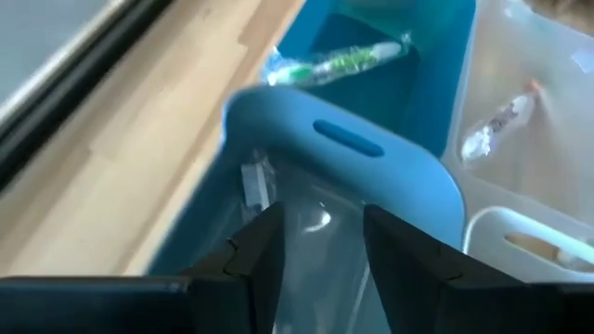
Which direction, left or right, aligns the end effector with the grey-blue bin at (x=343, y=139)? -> Right.
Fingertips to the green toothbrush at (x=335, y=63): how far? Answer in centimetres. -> 15.2 centimetres.
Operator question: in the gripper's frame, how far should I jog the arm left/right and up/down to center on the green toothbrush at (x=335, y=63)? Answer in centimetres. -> Right by 1.7 centimetres, up by 5.3 centimetres.
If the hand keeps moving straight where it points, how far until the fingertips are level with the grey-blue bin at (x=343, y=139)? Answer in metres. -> 0.085 metres.
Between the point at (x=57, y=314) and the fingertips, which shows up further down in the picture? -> The point at (x=57, y=314).
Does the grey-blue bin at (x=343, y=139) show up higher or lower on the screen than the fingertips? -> Higher.
